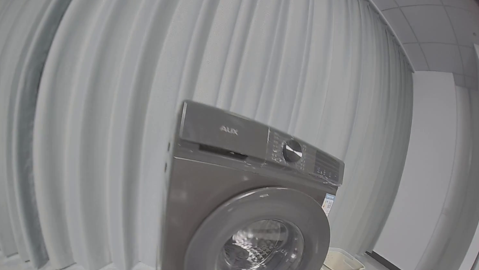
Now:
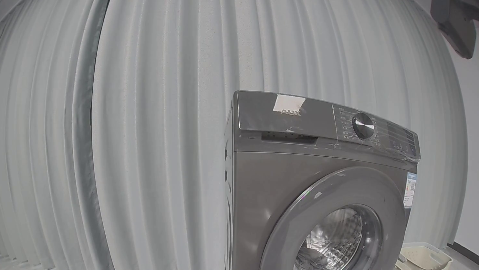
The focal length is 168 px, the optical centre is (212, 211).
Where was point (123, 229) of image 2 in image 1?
[57, 209]
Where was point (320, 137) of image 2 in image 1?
[250, 156]
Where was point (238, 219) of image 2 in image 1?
[169, 216]
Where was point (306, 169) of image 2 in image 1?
[234, 180]
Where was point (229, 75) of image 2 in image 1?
[190, 70]
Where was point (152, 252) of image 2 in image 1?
[86, 235]
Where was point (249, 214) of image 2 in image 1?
[179, 213]
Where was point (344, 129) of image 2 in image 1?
[273, 151]
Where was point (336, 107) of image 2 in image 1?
[272, 131]
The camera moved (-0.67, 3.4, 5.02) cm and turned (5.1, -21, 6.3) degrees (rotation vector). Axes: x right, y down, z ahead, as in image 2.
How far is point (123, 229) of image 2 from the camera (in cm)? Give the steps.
Same point in image 1: (57, 209)
Lens distortion: too large to triangulate
Depth: about 83.2 cm
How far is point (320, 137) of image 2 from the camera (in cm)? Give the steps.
Same point in image 1: (250, 156)
Lens distortion: too large to triangulate
Depth: about 28.6 cm
